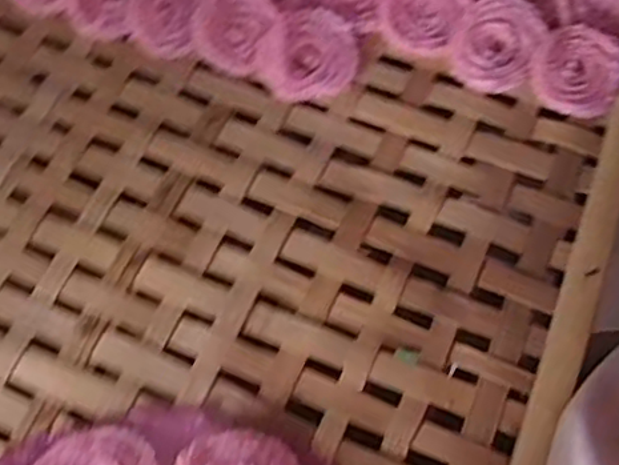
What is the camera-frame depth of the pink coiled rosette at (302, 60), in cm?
61.7
